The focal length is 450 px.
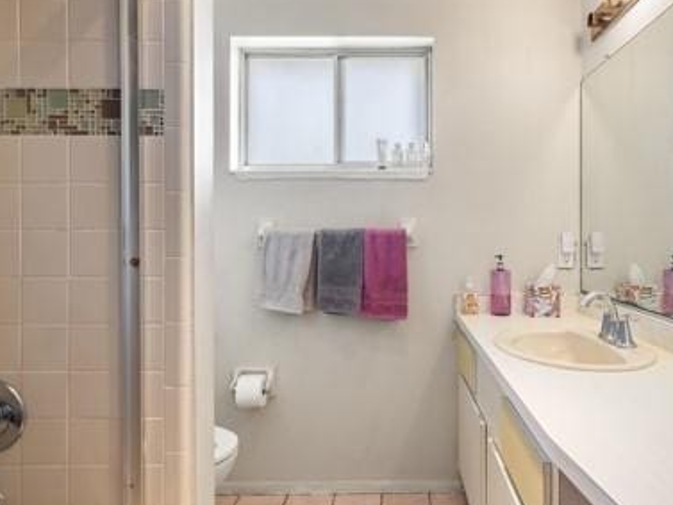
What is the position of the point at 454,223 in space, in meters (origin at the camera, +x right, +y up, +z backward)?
(0.55, 0.13, -2.00)

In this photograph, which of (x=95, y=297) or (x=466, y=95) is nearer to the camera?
(x=95, y=297)

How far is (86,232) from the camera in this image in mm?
977

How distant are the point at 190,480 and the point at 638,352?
4.01 feet

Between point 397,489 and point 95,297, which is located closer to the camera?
point 95,297

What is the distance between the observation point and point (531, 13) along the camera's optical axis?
189 centimetres

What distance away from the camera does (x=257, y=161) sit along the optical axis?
2235 millimetres

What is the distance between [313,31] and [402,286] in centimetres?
123

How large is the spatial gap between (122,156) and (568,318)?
1690mm

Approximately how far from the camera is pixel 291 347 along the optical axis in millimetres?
2141

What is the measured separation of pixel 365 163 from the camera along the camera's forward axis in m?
2.16

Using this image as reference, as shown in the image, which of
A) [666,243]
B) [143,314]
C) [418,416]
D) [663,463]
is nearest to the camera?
[663,463]

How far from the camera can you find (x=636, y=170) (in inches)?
57.7

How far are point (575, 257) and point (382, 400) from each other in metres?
1.10

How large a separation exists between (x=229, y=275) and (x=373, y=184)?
781 millimetres

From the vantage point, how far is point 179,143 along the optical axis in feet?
3.10

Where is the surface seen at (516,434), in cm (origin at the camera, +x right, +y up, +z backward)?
(44, -44, -106)

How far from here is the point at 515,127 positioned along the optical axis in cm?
194

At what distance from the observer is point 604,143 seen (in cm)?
170

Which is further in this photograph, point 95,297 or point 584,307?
point 584,307

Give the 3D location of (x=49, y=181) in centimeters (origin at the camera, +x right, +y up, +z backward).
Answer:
(-56, 15, -98)

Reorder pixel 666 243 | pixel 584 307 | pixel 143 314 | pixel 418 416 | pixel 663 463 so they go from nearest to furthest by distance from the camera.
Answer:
pixel 663 463
pixel 143 314
pixel 666 243
pixel 584 307
pixel 418 416

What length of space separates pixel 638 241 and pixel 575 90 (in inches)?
32.3
